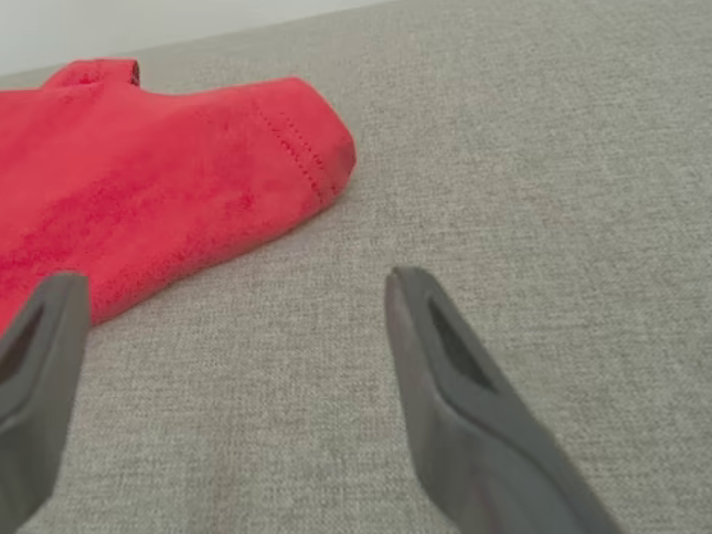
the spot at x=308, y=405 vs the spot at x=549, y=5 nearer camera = the spot at x=308, y=405
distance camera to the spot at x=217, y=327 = 8 inches
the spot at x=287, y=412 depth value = 7 inches
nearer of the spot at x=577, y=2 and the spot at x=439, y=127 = the spot at x=439, y=127
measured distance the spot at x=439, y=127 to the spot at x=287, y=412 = 5 inches
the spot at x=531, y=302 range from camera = 7 inches
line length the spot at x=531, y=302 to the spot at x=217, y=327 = 3 inches
